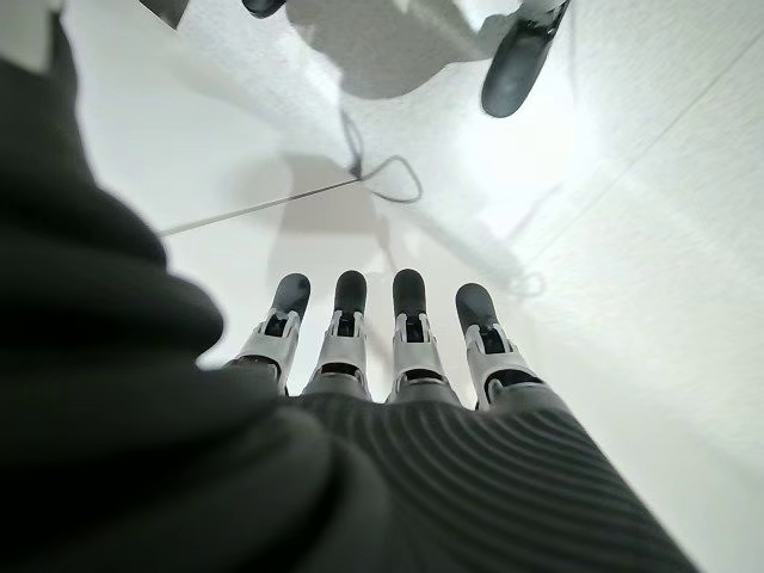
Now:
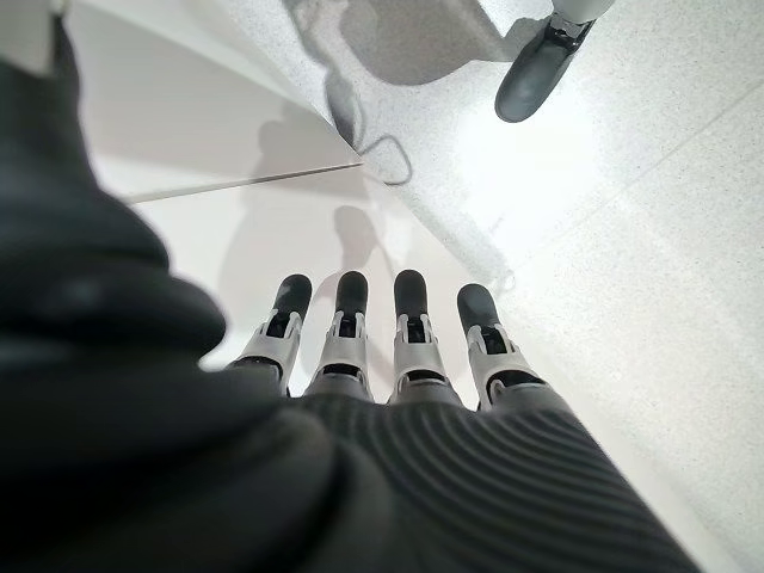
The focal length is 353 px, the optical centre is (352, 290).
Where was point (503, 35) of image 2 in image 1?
[476, 34]
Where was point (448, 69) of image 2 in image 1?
[428, 76]
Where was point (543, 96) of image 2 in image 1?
[527, 87]
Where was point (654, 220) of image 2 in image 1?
[666, 195]
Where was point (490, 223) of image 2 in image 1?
[493, 222]
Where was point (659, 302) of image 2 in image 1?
[686, 280]
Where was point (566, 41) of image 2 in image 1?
[540, 30]
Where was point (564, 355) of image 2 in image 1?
[593, 348]
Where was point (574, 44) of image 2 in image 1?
[550, 32]
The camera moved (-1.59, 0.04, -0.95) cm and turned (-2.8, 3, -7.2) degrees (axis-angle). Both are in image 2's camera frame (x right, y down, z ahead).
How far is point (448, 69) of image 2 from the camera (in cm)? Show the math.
Match in image 1: (428, 76)
Lens distortion: small
Without the rotation = (428, 76) rotated by (2.8, -3, 7.2) degrees = (439, 65)
Disparity in x = 439 − 448 = -9 px, too small to triangulate
Depth ≈ 49.8 cm
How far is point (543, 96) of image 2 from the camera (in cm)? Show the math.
Match in image 1: (527, 87)
Lens distortion: small
Without the rotation = (527, 87) rotated by (2.8, -3, 7.2) degrees = (534, 92)
Disparity in x = 534 − 543 = -9 px, too small to triangulate
Depth ≈ 47.1 cm
